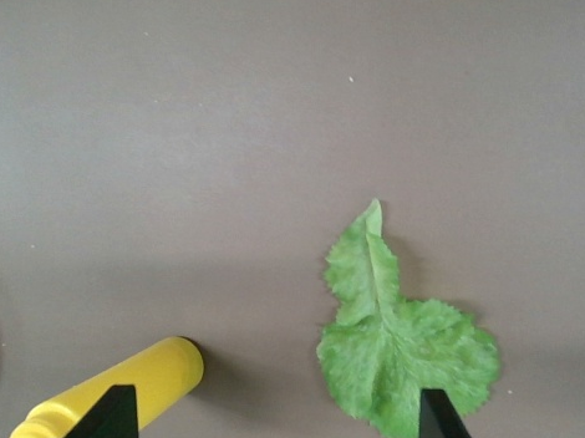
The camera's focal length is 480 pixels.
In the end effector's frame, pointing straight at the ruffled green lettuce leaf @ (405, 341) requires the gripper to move down.
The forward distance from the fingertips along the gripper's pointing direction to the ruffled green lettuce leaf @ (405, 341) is 175mm.
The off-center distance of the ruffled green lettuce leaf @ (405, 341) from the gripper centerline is 77mm right.
